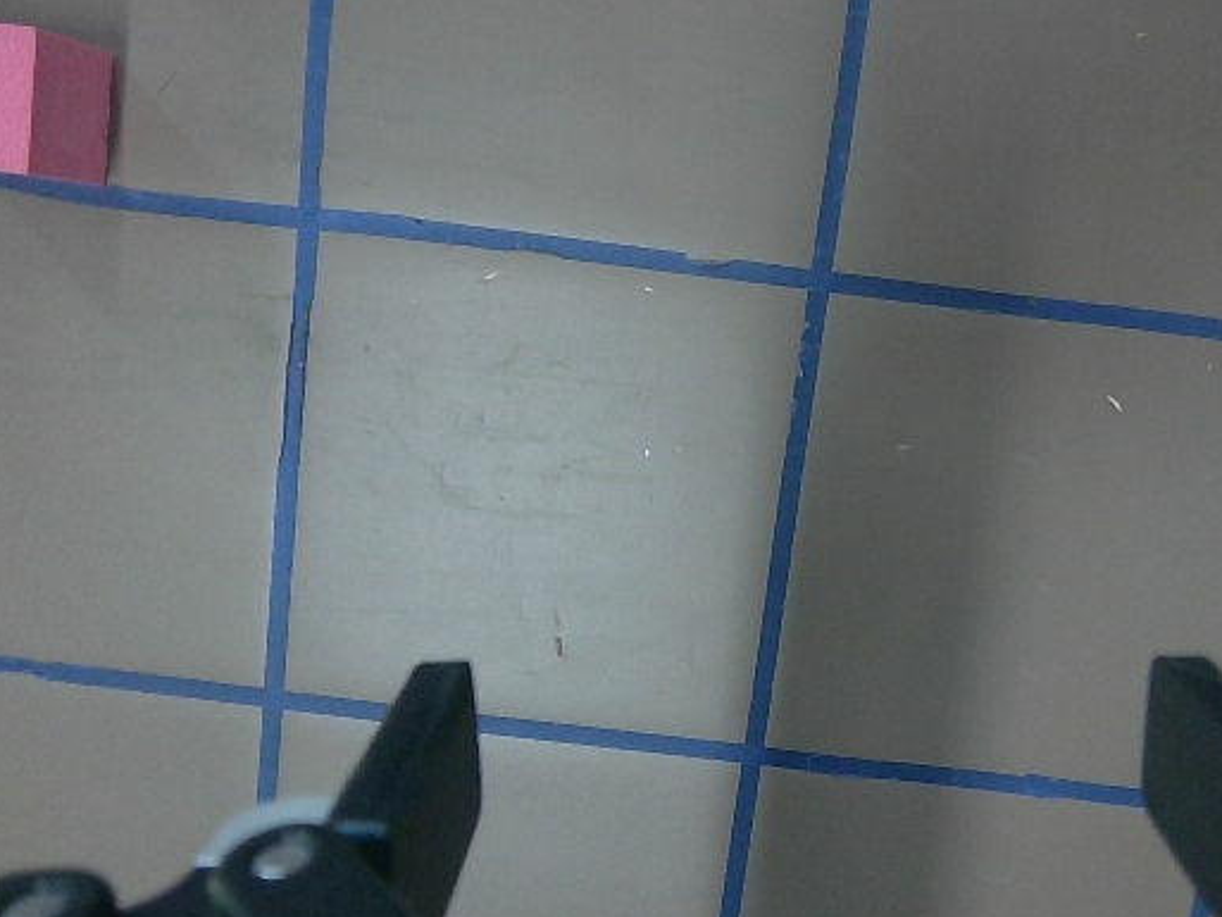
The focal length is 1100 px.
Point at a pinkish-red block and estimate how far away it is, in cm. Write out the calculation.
Position in the image: (27, 96)
Edge pixels: (21, 173), (35, 29)
Span in the image = √((35 − 21)² + (173 − 29)²) = 145 px
Real span ≈ 5.8 cm
Distance from the camera = focal length × real span ÷ span in the image = 1100 × 5.8 ÷ 145 = 44.0 cm
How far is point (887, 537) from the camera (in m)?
0.53
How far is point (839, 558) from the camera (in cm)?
53.2
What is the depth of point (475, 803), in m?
0.14
